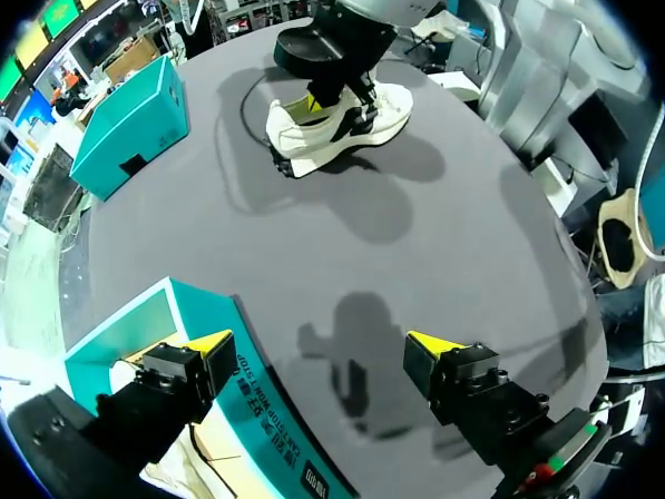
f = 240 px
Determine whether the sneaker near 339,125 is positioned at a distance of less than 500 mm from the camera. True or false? True.
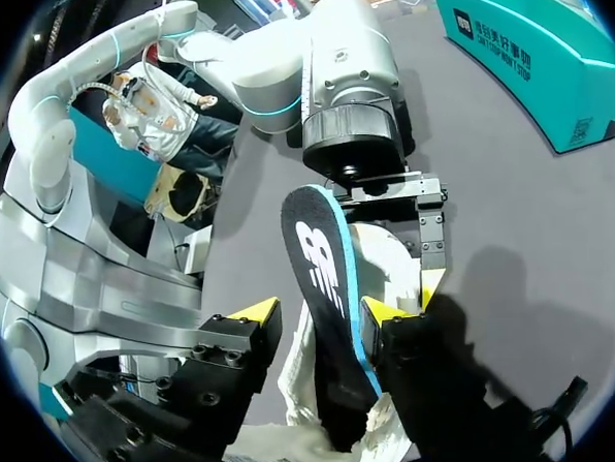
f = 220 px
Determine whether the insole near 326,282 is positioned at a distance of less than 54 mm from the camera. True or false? False.
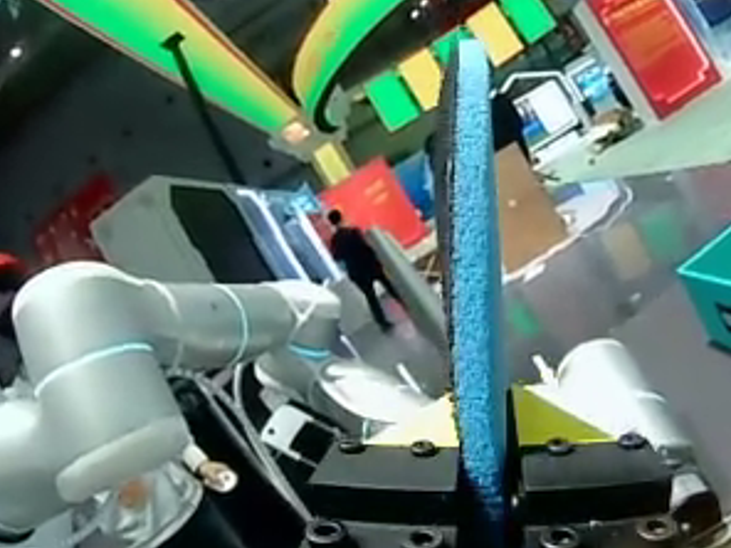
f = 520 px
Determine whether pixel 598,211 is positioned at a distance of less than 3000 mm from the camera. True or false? False.
